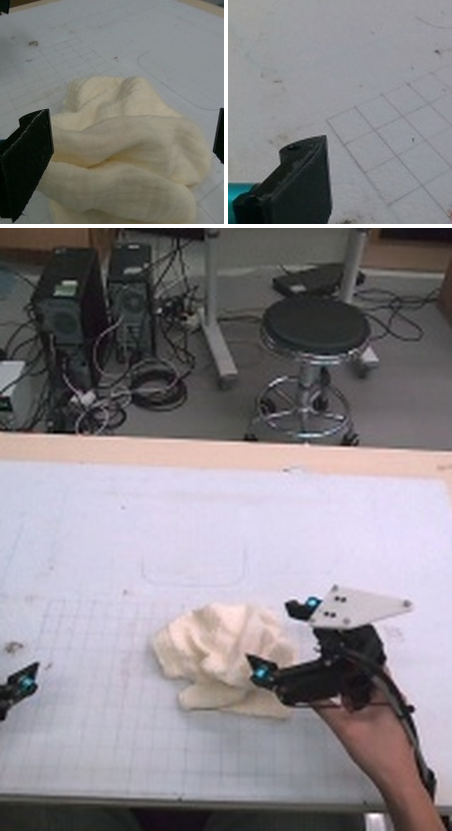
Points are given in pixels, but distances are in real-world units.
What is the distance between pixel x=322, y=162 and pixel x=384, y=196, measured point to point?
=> 7.9 cm
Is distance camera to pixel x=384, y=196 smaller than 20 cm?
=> yep
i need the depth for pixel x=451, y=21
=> 27.9 cm
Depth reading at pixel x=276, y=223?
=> 7.2 cm
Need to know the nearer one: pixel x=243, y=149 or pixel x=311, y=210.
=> pixel x=311, y=210
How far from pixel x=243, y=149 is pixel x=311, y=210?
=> 12.6 cm
